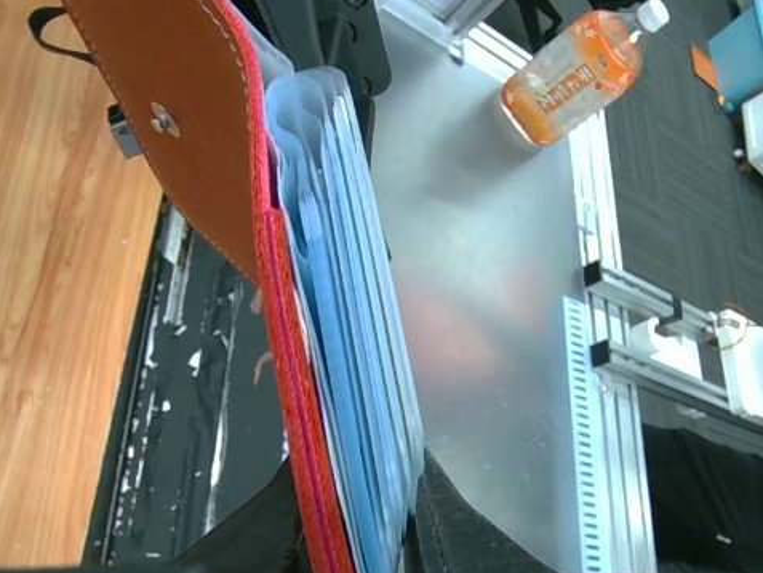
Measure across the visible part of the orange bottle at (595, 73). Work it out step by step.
True span ≈ 9.7 cm
Endpoints: (563, 30), (614, 98)
Apparent span = √((614 - 563)² + (98 - 30)²) = 85 px
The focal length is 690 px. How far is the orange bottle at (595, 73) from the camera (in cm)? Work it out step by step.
Distance from the camera = focal length · true span / apparent span = 690 · 9.7 / 85 = 78.7 cm
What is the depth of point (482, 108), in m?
0.847
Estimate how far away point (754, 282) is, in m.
3.271
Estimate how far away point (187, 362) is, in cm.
51.8
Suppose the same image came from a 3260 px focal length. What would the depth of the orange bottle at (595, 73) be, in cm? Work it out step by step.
Distance from the camera = focal length · true span / apparent span = 3260 · 9.7 / 85 = 372.0 cm
